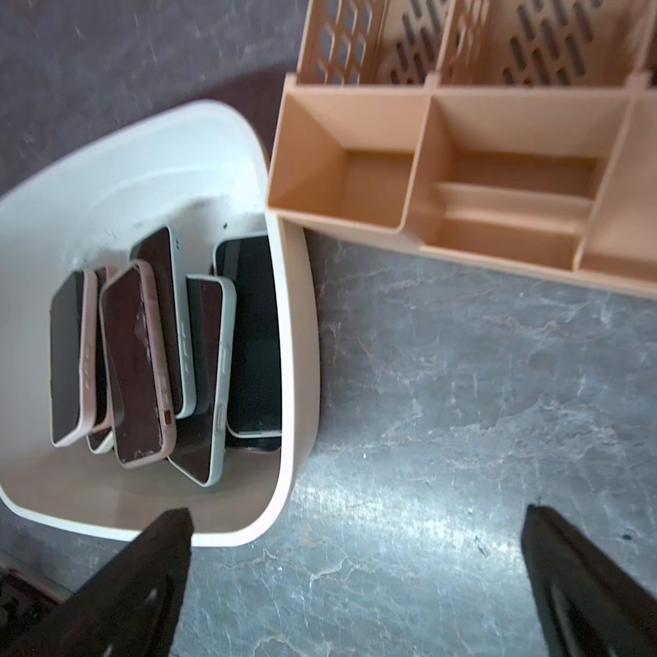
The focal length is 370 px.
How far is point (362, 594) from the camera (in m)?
0.28
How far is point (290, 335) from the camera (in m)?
0.22
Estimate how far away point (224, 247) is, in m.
0.31
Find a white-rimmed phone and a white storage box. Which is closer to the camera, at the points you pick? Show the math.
White-rimmed phone: at (71, 309), depth ~ 36.1 cm
White storage box: at (181, 169), depth ~ 32.4 cm
Comparison: 32.4 < 36.1
Answer: white storage box
